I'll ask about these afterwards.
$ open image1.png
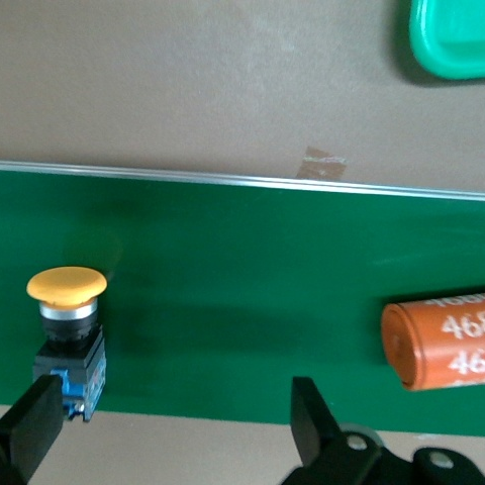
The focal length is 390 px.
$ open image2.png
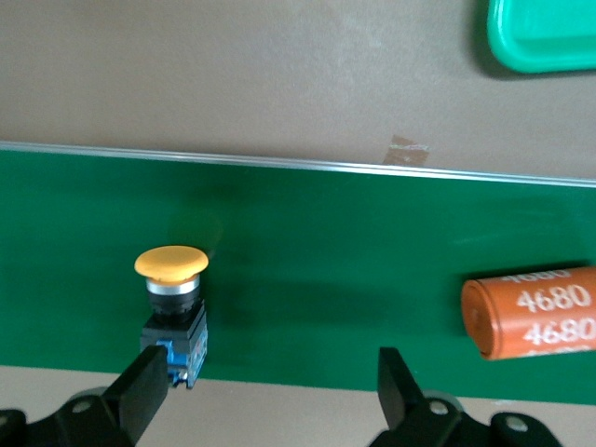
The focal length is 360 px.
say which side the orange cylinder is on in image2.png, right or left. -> right
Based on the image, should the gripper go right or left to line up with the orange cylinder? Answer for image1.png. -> right
